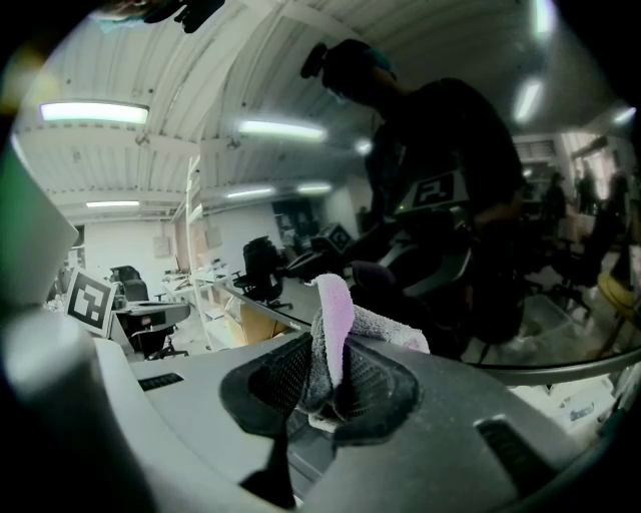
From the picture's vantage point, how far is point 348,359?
87mm

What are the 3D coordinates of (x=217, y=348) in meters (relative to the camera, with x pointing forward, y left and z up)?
(1.255, 1.092, -0.970)

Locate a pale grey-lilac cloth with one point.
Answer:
[336, 322]

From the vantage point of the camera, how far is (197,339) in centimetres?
187.6

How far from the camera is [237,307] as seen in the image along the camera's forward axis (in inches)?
27.37

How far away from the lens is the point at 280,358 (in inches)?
2.75

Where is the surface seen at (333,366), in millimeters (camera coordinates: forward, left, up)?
(84, -7, -71)

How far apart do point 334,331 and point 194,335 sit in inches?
126.05

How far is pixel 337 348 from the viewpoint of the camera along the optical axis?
0.087m

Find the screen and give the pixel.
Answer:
[461, 201]

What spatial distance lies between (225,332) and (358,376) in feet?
4.153

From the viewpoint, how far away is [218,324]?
102.6 centimetres

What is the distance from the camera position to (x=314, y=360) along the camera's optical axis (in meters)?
0.091

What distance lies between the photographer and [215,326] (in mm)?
1054

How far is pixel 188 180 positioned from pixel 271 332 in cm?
141.2
